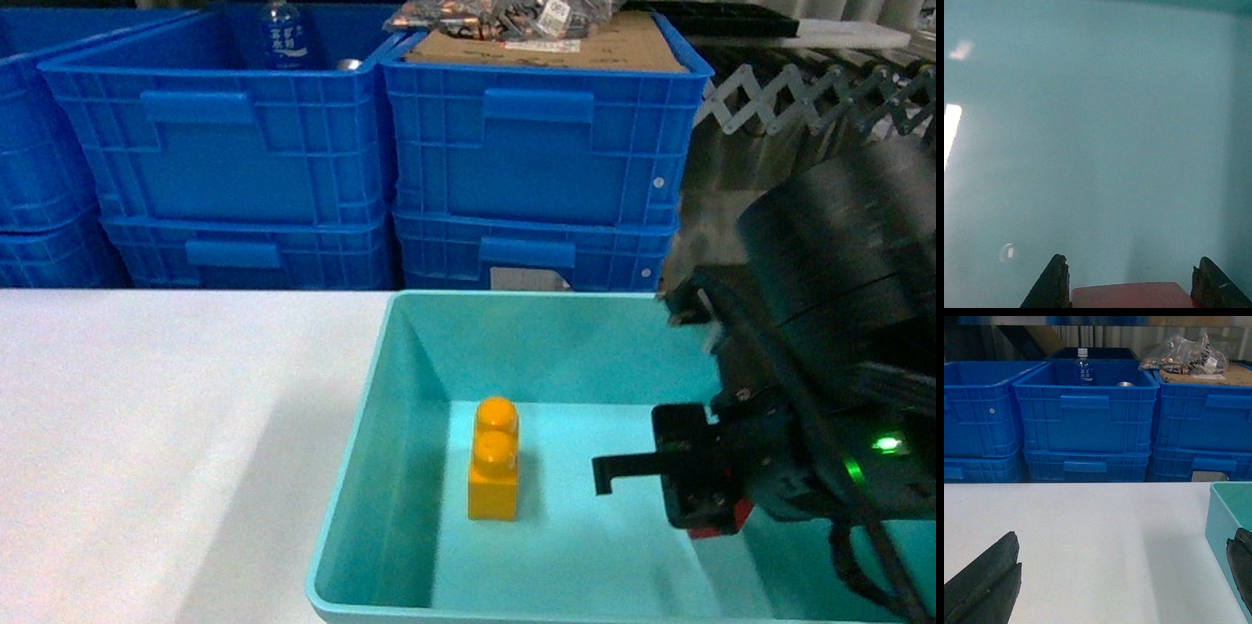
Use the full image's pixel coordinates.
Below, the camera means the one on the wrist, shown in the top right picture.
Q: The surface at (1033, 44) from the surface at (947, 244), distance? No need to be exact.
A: 91mm
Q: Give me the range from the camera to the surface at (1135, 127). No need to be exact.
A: 165mm
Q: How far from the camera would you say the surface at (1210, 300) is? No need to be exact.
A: 86mm
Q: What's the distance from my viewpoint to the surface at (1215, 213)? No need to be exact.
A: 158mm
